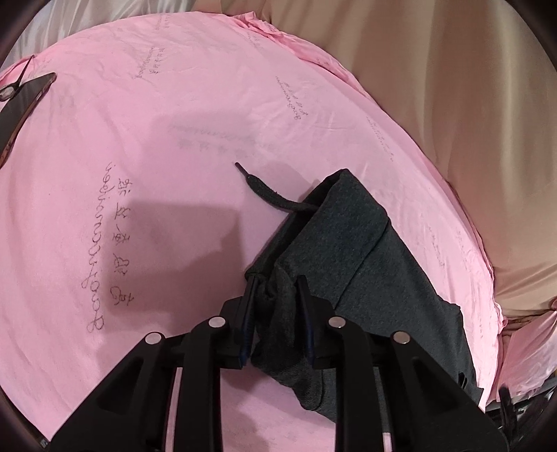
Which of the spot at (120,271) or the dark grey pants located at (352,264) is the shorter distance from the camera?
the spot at (120,271)
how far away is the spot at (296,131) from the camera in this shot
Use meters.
0.237 m
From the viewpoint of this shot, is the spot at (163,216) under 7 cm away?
no
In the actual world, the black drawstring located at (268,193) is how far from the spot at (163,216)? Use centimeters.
8.3 cm
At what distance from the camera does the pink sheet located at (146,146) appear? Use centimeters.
13.9 cm
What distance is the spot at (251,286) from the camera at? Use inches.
4.2 in
